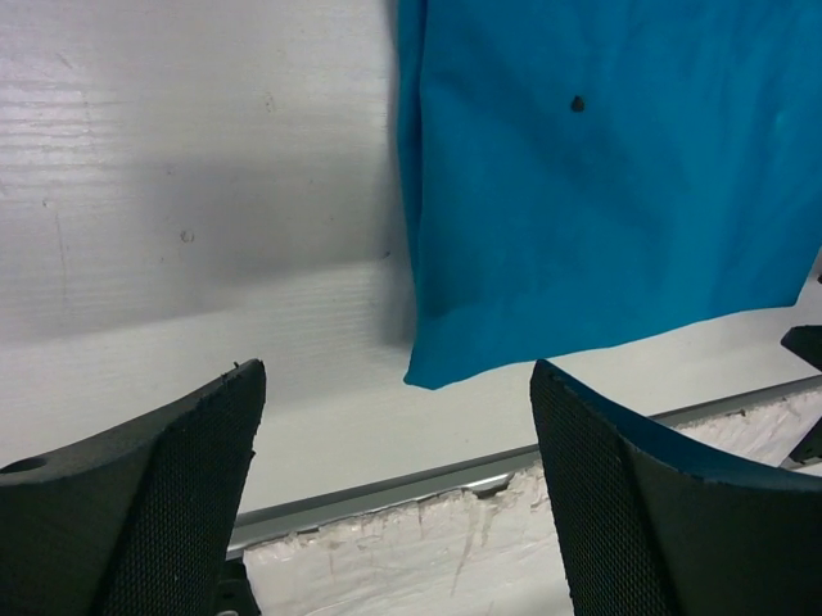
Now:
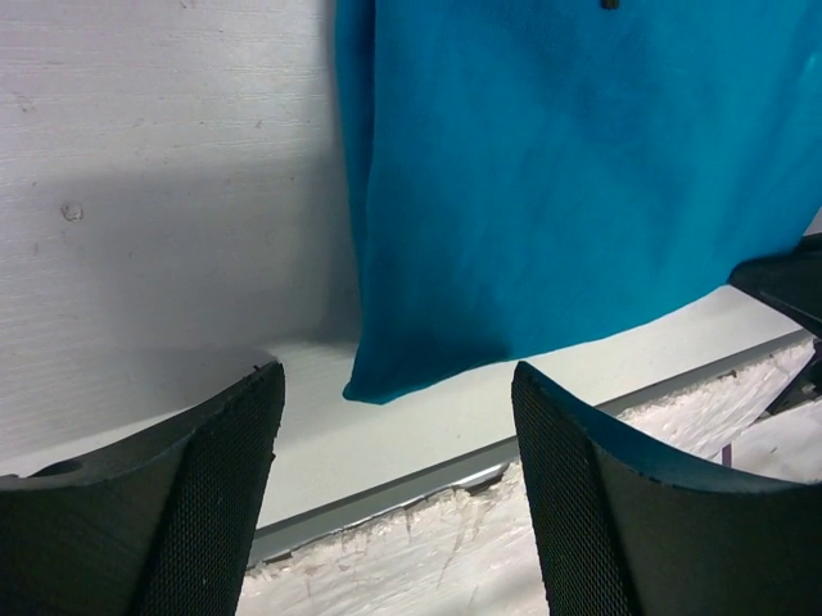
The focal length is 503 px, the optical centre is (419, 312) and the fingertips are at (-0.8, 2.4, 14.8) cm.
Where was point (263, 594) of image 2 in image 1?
[293, 561]
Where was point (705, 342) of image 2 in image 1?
[706, 378]
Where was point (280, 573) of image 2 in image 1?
[308, 543]
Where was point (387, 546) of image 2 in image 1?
[401, 535]
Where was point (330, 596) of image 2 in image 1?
[350, 577]
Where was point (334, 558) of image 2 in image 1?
[354, 538]
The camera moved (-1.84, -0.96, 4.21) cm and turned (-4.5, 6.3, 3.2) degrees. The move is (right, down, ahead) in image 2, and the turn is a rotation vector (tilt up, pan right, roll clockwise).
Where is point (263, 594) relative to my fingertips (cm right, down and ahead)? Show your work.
Same point in image 1: (293, 561)
Lens distortion: small
Corrected for the turn = (293, 561) rotated by (4.5, -6.3, -3.2) degrees = (251, 529)
Parallax in y = 529 - 594 = -65 px
Pixels from centre = 529 - 312 = 217 px
Depth = (focal length * move down - pixels from centre * move ahead) / parallax = (503 * (-0.96) - 217 * 4.21) / (-65) = (-482.88 - 913.57) / (-65) = -1396.45 / (-65) = 21.5 cm
Right of the camera: about -6.7 cm
Down from the camera: about 12.3 cm
From the fingertips = (right, down, depth) - fingertips = (-6.7, 12.3, 21.5) - (-0.8, 2.4, 14.8) = (-5.9, 9.9, 6.7) cm
Between the fingers? no
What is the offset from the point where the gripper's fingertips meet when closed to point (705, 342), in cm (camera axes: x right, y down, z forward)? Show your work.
Same point in image 1: (706, 378)
Lens distortion: small
Corrected for the turn = (706, 378) rotated by (4.5, -6.3, -3.2) degrees = (637, 322)
Parallax in x = 637 - 705 = -68 px
Pixels from centre = 637 - 419 = 218 px
Depth = (focal length * move right - pixels from centre * move ahead) / parallax = (503 * (-1.84) - 218 * 4.21) / (-68) = (-925.52 - 917.78) / (-68) = -1843.3 / (-68) = 27.1 cm
Right of the camera: about 15.6 cm
Down from the camera: about 1.6 cm
From the fingertips = (right, down, depth) - fingertips = (15.6, 1.6, 27.1) - (-0.8, 2.4, 14.8) = (16.4, -0.8, 12.3) cm
Between the fingers? no
